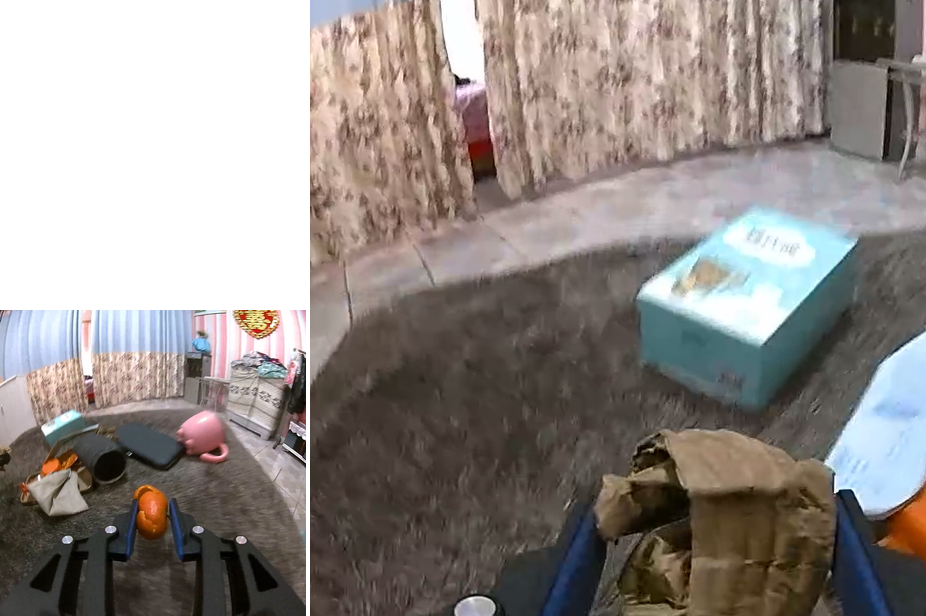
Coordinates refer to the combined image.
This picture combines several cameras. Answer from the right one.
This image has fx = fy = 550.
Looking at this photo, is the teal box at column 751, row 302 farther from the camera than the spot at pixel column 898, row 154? no
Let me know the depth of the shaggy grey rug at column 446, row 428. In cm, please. 26.5 cm
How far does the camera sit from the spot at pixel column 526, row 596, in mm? 80 mm
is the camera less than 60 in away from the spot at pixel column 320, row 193 no
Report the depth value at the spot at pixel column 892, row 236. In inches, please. 14.7 in
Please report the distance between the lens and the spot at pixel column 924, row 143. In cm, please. 230.2 cm
